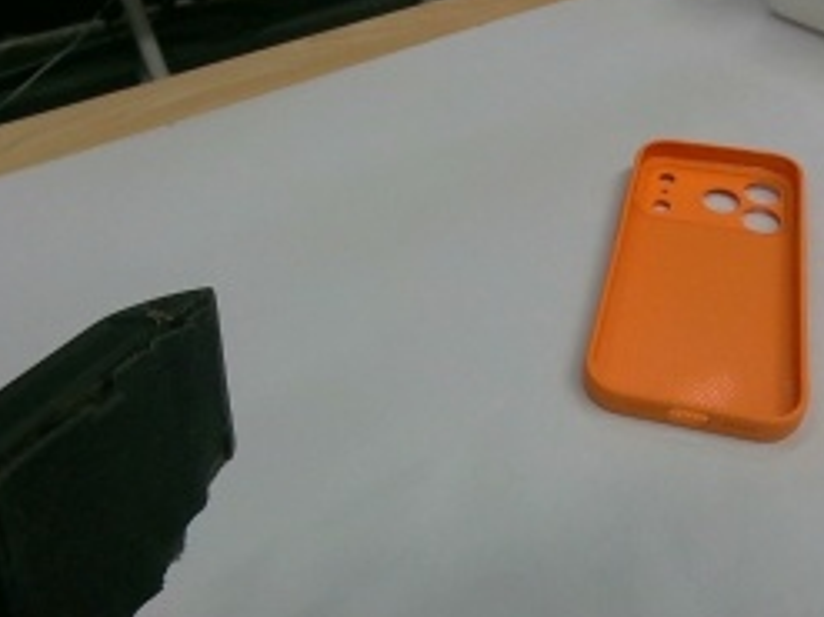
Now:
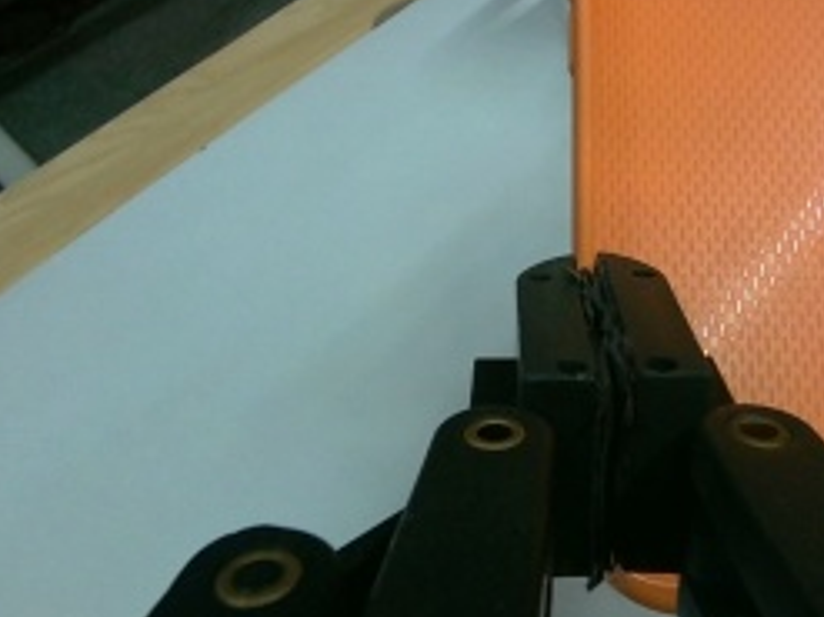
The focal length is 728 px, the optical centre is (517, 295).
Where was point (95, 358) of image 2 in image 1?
[397, 115]
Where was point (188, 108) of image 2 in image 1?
[456, 14]
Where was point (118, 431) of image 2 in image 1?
[415, 153]
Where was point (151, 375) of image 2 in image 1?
[440, 130]
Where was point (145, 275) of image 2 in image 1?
[435, 81]
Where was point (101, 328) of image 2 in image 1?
[402, 101]
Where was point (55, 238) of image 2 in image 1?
[351, 64]
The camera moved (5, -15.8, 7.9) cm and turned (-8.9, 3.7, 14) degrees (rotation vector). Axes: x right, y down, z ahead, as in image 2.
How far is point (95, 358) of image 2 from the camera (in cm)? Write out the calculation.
In image 1: (397, 115)
Lens distortion: small
Without the rotation = (397, 115) rotated by (8.9, -3.7, -14) degrees = (284, 30)
Disparity in y = 30 - 358 = -328 px
Pixels from centre = 30 - 295 = -265 px
Depth = (focal length × move down - pixels from centre × move ahead) / disparity = (728 × (-15.8) - (-265) × 7.9) / (-328) = (-11502.4 - (-2093.5)) / (-328) = -9408.9 / (-328) = 28.7 cm
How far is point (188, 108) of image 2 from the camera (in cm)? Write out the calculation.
In image 1: (456, 14)
Lens distortion: small
Without the rotation = (456, 14) rotated by (8.9, -3.7, -14) degrees = (316, -96)
Disparity in y = -96 - 108 = -204 px
Pixels from centre = -96 - 295 = -391 px
Depth = (focal length × move down - pixels from centre × move ahead) / disparity = (728 × (-15.8) - (-391) × 7.9) / (-204) = (-11502.4 - (-3088.9)) / (-204) = -8413.5 / (-204) = 41.2 cm
